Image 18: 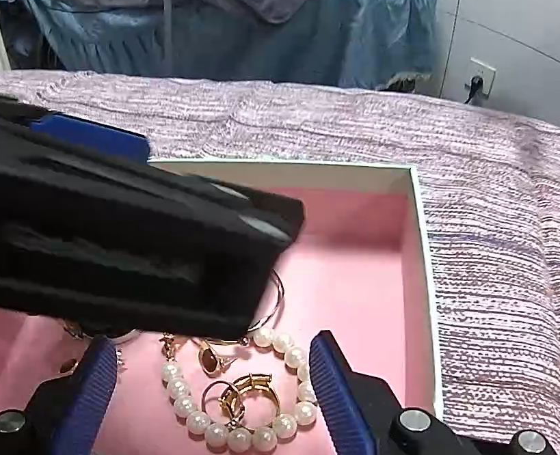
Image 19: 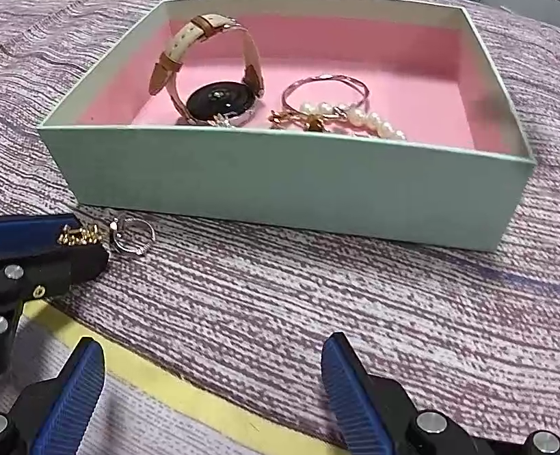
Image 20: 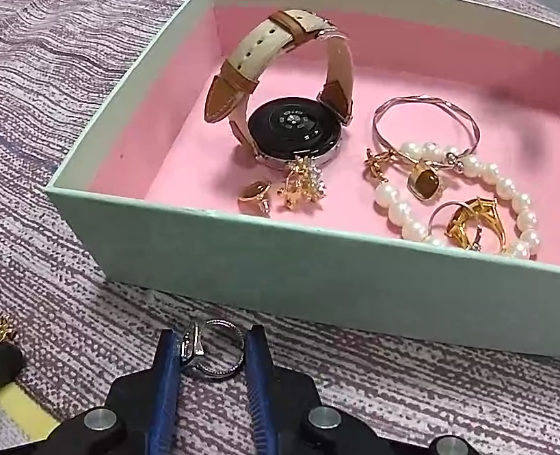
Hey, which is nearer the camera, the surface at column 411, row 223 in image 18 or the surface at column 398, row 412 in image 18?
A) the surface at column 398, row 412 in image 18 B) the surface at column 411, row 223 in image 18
A) the surface at column 398, row 412 in image 18
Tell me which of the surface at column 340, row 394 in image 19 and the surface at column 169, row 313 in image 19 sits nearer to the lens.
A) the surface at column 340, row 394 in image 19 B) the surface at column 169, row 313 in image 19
A) the surface at column 340, row 394 in image 19
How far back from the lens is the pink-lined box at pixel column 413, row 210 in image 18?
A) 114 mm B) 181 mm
B) 181 mm
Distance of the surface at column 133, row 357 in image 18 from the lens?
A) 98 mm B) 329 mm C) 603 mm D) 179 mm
D) 179 mm
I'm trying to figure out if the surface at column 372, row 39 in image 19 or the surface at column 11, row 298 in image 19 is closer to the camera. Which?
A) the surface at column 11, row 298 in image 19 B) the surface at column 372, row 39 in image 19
A) the surface at column 11, row 298 in image 19
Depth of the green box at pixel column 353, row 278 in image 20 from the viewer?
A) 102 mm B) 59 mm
A) 102 mm
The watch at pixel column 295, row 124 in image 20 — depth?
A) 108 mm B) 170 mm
B) 170 mm
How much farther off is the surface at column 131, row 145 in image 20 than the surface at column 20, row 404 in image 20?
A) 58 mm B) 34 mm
B) 34 mm
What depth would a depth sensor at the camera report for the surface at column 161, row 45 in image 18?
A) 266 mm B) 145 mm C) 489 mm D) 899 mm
D) 899 mm
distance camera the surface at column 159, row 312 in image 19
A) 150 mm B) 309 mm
A) 150 mm
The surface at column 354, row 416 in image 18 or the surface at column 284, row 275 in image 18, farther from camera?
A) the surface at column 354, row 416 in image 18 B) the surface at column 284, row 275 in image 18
B) the surface at column 284, row 275 in image 18
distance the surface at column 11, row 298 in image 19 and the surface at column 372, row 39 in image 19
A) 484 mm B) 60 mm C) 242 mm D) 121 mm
C) 242 mm
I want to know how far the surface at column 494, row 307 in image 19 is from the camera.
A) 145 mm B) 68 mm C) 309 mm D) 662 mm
A) 145 mm
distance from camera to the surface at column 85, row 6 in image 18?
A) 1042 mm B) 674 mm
A) 1042 mm
